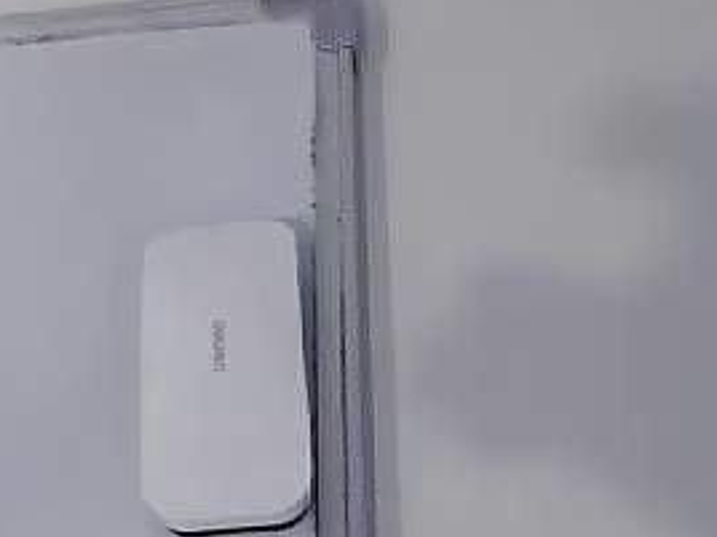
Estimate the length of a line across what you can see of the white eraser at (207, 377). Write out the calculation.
Physical span ~ 6.0 cm
Edge pixels: (143, 380), (303, 373)
Span in the image = sqrt((303 - 143)**2 + (380 - 373)**2) = 160 px
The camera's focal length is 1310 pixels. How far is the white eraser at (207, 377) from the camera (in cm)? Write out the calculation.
Depth = focal length * physical span / span in the image = 1310 * 6.0 / 160 = 49.1 cm
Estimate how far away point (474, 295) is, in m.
0.530
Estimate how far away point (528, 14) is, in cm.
60.4
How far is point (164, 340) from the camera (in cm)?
49.7
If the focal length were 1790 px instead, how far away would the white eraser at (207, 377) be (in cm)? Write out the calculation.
Depth = focal length * physical span / span in the image = 1790 * 6.0 / 160 = 67.1 cm
